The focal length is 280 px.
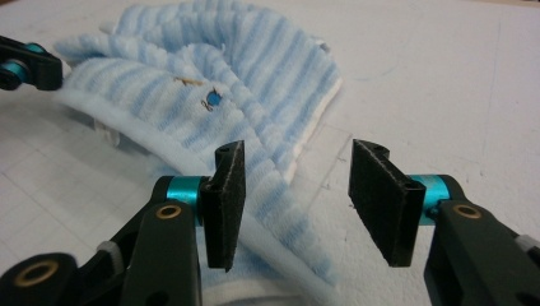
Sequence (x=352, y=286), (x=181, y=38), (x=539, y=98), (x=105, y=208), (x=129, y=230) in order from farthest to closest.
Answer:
(x=181, y=38) → (x=539, y=98) → (x=105, y=208) → (x=352, y=286) → (x=129, y=230)

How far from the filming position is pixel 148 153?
189mm

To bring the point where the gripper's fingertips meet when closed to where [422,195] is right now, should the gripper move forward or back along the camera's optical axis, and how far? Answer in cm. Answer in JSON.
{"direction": "back", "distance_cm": 4.3}

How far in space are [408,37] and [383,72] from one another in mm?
67

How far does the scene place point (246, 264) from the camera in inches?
5.30

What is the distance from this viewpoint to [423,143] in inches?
6.91

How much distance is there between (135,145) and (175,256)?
0.164m

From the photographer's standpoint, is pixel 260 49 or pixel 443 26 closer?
pixel 260 49

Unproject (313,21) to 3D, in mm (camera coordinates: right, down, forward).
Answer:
(50, -147, 306)

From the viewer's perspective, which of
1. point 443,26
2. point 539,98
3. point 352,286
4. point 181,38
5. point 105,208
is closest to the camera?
point 352,286

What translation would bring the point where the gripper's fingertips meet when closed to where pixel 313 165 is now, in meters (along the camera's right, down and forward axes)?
(0.019, -0.001, 0.060)

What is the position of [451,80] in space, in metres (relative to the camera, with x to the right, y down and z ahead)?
(0.143, -0.057, 0.215)

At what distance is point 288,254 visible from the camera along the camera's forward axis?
12.8 centimetres

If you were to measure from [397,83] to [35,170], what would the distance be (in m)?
0.274

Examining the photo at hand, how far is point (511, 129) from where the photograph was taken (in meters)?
0.177

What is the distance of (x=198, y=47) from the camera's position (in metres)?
0.241

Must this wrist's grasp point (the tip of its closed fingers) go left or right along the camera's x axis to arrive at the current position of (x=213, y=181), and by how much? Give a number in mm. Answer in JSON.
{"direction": "left", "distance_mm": 24}

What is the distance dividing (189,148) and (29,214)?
104mm

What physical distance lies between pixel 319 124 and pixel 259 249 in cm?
10.1

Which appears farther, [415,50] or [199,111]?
[415,50]

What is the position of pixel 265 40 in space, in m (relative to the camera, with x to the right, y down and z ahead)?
(-0.003, -0.095, 0.231)

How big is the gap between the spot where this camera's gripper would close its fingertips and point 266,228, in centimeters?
3.3

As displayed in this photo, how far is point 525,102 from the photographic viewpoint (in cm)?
19.1

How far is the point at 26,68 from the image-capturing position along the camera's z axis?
0.620ft

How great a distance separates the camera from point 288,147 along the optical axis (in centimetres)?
17.9

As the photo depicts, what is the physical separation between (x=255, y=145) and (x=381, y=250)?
0.097m

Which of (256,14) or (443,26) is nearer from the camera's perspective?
(256,14)
